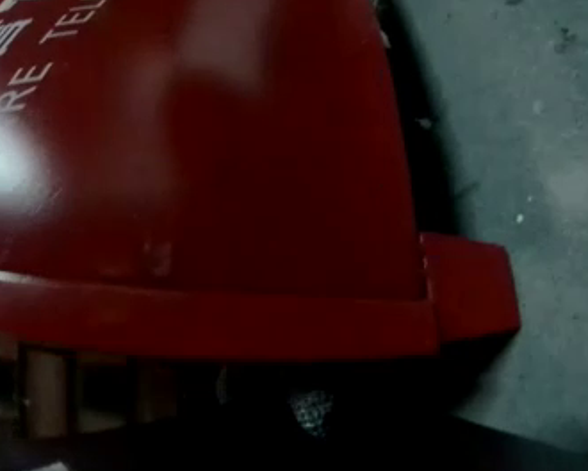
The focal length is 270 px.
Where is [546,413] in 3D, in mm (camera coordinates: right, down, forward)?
(80, 55, 52)

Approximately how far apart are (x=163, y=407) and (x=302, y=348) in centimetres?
24.2

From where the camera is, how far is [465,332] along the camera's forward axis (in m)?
0.067

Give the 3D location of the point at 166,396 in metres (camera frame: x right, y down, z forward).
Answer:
(-0.125, 0.148, 0.218)

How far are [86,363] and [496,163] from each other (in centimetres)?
34.6

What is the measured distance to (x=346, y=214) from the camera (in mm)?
74

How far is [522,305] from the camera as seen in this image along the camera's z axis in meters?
0.073

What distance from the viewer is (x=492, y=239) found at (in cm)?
9.2

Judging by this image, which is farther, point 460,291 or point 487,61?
point 487,61

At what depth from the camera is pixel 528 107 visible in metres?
0.076

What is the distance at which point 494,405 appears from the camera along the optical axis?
0.073 metres

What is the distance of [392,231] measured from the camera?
7.5cm

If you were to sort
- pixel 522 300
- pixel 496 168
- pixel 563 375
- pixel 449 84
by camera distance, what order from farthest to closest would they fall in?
pixel 449 84 → pixel 496 168 → pixel 522 300 → pixel 563 375

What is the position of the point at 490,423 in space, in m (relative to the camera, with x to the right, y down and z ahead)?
(0.075, 0.071, 0.072)

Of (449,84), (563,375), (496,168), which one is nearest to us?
(563,375)

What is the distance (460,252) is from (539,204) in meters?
0.036

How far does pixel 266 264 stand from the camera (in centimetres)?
6.6

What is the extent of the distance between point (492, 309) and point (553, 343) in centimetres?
2.4

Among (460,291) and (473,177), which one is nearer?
(460,291)

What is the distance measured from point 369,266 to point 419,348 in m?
0.026

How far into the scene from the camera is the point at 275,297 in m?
0.063

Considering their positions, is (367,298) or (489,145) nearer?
(367,298)
